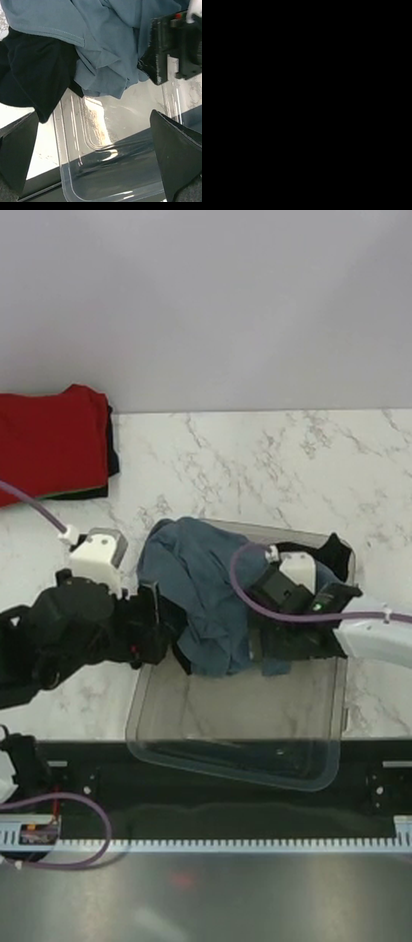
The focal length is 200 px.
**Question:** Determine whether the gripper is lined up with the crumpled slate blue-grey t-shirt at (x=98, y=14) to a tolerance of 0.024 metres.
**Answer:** No.

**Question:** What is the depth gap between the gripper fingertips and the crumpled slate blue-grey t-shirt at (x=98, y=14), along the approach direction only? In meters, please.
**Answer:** 0.213 metres.

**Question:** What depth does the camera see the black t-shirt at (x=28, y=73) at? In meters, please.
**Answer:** 0.245 metres.

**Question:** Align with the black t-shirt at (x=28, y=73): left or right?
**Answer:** Left.

